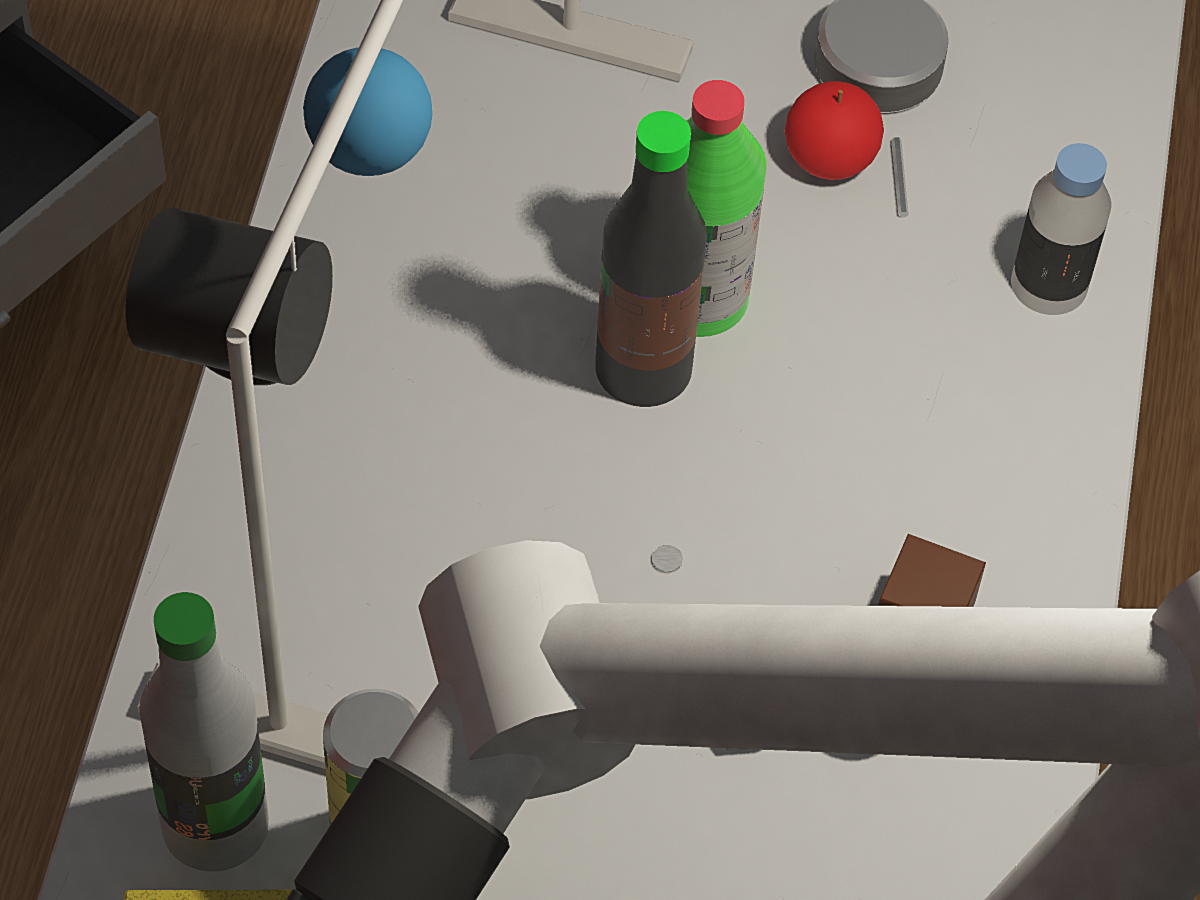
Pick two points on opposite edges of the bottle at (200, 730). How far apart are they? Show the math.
Actual span ≈ 5.9 cm
Edges: (144, 739), (257, 723)
Span in pixels = √((257 − 144)² + (739 − 723)²) = 114 px
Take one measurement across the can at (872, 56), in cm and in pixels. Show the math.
Actual span ≈ 8.5 cm
Edges: (814, 56), (945, 56)
Span in pixels = 945 − 814 = 131 px
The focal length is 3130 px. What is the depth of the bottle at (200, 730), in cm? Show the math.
Distance from the camera = focal length × actual span ÷ span in pixels = 3130 × 5.9 ÷ 114 = 162.0 cm
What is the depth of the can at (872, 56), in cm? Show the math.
Distance from the camera = focal length × actual span ÷ span in pixels = 3130 × 8.5 ÷ 131 = 203.1 cm
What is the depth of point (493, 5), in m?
2.062
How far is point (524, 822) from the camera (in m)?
1.755
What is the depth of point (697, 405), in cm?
191.1
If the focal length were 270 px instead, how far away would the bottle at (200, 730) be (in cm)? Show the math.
Distance from the camera = focal length × actual span ÷ span in pixels = 270 × 5.9 ÷ 114 = 14.0 cm
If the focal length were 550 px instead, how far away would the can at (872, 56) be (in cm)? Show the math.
Distance from the camera = focal length × actual span ÷ span in pixels = 550 × 8.5 ÷ 131 = 35.7 cm
